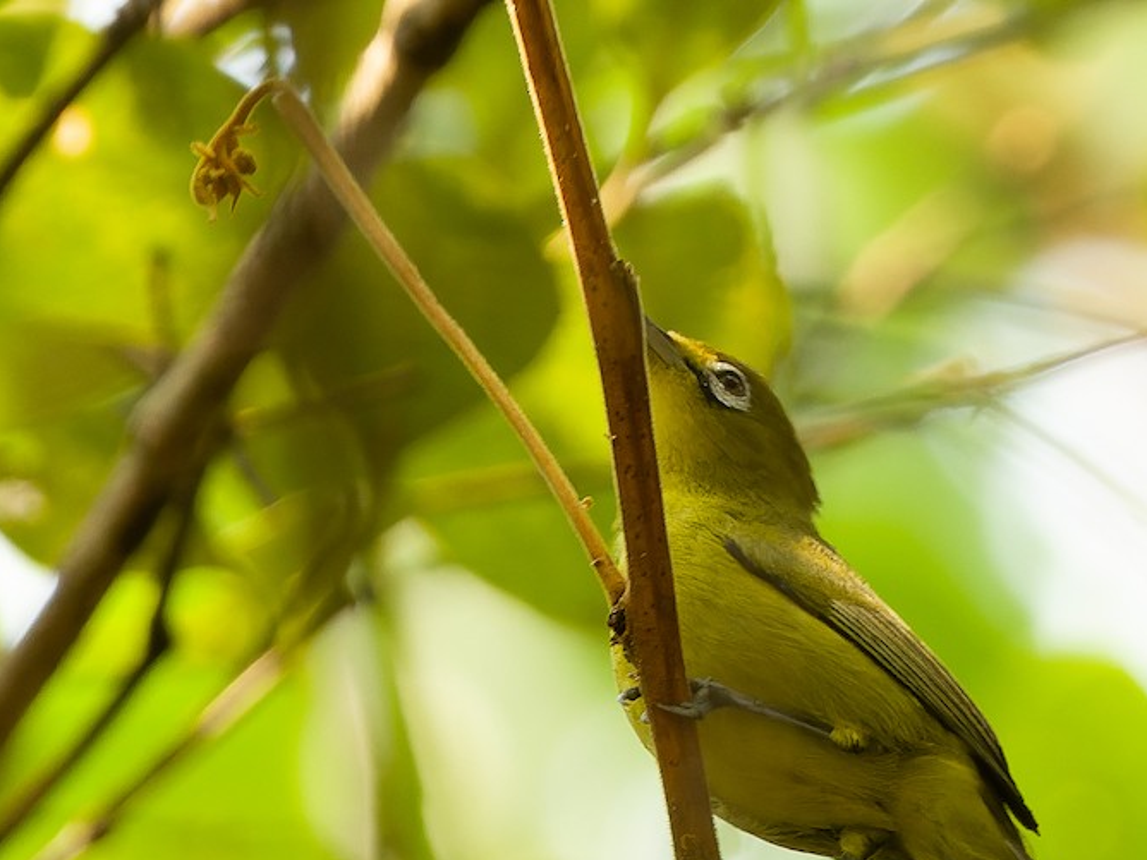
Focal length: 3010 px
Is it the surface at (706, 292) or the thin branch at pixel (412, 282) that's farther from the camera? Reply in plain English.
Of the pair the surface at (706, 292) and the thin branch at pixel (412, 282), the one farther out is the surface at (706, 292).
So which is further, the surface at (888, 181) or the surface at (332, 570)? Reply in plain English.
As for the surface at (888, 181) and the surface at (332, 570), the farther away is the surface at (888, 181).
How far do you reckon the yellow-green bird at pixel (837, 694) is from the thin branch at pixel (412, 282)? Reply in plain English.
The yellow-green bird at pixel (837, 694) and the thin branch at pixel (412, 282) are 12.4 cm apart.
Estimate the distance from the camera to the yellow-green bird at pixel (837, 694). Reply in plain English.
The yellow-green bird at pixel (837, 694) appears at a camera distance of 41.7 cm.
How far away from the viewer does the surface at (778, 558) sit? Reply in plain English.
The surface at (778, 558) has a depth from the camera of 43.1 cm.
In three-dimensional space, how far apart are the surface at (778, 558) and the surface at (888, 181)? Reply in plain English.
A straight line from the surface at (778, 558) to the surface at (888, 181) would be 14.9 cm long.
